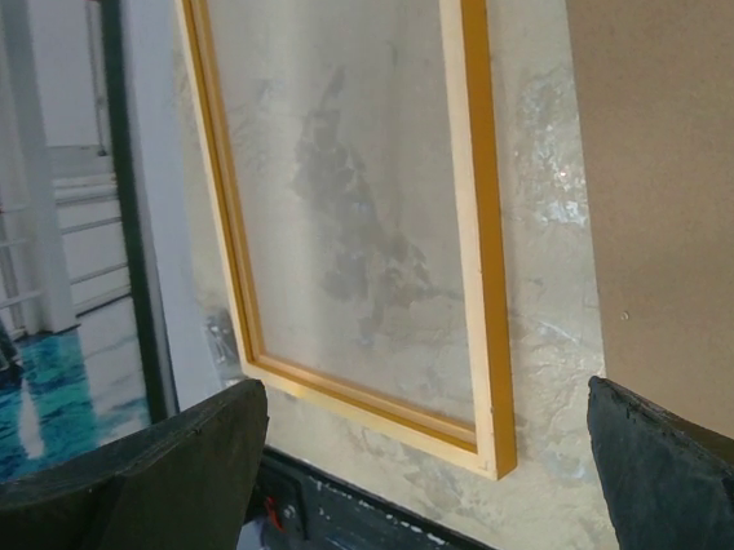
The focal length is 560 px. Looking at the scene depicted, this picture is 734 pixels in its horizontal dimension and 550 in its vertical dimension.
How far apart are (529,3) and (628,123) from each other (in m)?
0.08

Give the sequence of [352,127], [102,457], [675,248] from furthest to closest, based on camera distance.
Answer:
[352,127], [675,248], [102,457]

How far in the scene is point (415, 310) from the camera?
0.38m

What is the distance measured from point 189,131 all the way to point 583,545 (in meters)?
0.52

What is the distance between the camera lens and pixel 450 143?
326 mm

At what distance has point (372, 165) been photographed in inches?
15.22

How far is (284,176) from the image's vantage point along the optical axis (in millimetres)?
476

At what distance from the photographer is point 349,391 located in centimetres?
46.8

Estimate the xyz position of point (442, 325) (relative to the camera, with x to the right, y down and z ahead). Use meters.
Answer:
(0.050, 0.034, 0.365)

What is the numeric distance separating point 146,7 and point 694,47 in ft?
1.88

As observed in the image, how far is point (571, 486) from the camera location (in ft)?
1.01

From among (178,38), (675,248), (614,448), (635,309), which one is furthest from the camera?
(178,38)

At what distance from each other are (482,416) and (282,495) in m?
0.37

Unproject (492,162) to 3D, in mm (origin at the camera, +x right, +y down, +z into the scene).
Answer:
(69, -61, 302)

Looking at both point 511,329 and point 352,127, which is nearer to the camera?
point 511,329

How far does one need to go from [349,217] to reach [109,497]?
349 mm

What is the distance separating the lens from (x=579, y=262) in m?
0.28

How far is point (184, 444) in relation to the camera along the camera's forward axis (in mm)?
101

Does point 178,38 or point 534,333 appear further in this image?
point 178,38

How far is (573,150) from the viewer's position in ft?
0.87

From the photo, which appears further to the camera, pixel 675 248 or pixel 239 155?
pixel 239 155

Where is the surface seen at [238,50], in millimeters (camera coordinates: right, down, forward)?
(-106, -188, 491)

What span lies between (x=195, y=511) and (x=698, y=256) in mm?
218
